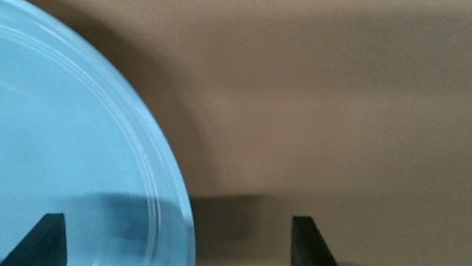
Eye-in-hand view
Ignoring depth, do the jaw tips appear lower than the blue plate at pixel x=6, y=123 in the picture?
yes
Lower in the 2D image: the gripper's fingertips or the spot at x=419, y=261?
the spot at x=419, y=261
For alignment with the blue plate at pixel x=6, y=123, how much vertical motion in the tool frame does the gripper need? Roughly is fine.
4 centimeters up
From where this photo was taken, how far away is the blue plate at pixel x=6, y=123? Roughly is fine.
16 centimeters
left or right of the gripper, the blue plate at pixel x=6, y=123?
left
